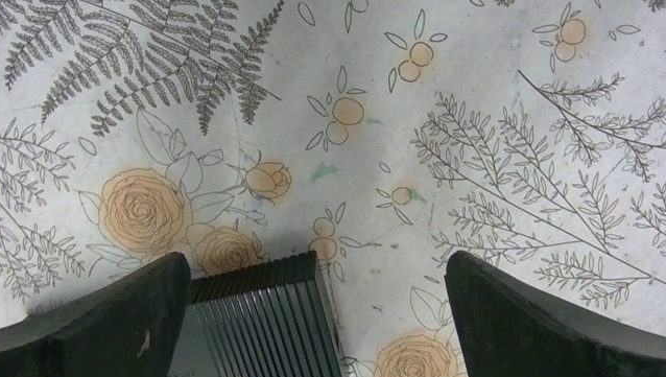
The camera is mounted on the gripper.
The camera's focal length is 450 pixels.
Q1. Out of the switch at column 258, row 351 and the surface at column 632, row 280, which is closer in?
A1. the switch at column 258, row 351

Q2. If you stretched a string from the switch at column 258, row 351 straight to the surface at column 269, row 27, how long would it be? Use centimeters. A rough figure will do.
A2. roughly 13 cm

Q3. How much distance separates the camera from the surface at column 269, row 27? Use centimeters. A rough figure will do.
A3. roughly 18 cm

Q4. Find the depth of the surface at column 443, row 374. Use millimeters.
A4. roughly 220 mm

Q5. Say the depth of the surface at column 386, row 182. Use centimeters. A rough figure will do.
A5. roughly 20 cm

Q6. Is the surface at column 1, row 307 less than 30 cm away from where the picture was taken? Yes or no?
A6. yes

